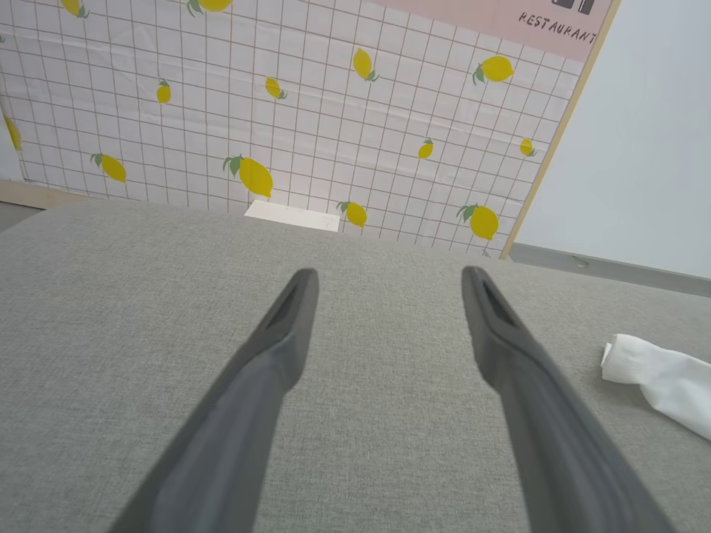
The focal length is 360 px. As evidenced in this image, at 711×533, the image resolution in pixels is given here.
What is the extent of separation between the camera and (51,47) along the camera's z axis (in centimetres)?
72.4

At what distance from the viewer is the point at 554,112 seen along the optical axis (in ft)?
2.514

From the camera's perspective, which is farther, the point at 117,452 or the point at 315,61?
the point at 315,61

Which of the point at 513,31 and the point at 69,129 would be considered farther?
the point at 69,129

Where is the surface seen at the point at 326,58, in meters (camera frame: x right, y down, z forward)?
(-0.059, -0.432, 0.726)

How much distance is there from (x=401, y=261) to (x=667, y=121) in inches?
42.13

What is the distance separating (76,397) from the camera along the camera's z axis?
0.650 feet

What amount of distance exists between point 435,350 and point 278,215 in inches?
26.69

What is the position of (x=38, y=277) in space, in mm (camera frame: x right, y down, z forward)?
(-237, 9, 272)

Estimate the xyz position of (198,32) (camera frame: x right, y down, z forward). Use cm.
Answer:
(-31.5, -46.8, 70.6)

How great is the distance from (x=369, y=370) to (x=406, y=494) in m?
0.077

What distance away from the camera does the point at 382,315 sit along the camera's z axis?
28.9 cm

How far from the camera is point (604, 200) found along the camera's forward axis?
41.85 inches

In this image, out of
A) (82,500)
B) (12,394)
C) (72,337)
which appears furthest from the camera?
(72,337)

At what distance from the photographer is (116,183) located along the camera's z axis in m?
0.894

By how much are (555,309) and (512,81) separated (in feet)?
1.984

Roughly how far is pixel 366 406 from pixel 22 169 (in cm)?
110.2

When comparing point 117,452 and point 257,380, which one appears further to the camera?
point 117,452

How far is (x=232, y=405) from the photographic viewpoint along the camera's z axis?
66mm

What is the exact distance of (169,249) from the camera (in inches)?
12.79

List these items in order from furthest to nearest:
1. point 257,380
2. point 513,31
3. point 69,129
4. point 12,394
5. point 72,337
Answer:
point 69,129, point 513,31, point 72,337, point 12,394, point 257,380

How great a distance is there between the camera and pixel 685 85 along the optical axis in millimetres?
870

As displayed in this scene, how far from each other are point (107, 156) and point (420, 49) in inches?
29.77
